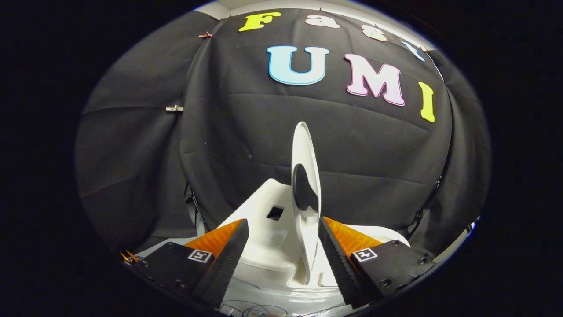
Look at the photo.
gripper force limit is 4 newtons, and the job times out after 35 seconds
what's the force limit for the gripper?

4 newtons

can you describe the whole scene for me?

a smooth white object with a tall upright part stands in front of a black cloth backdrop. colourful letters reading "fast umi" are stuck on the cloth. the view is round and curved, with black and orange fingers coming in from the bottom.

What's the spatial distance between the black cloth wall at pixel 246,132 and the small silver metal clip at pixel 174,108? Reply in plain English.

The black cloth wall at pixel 246,132 and the small silver metal clip at pixel 174,108 are 48.9 centimeters apart.

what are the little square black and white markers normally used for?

helping a camera track position

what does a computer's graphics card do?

it handles drawing images and video so they can be shown on a screen.

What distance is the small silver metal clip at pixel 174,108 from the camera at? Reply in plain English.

From where the picture was taken, the small silver metal clip at pixel 174,108 is about 58.2 centimeters away.

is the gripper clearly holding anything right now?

no, its fingers are apart and don't look clearly closed on anything.

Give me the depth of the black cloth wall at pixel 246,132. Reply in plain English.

Relative to the camera, the black cloth wall at pixel 246,132 sits at a depth of 69.9 centimeters.

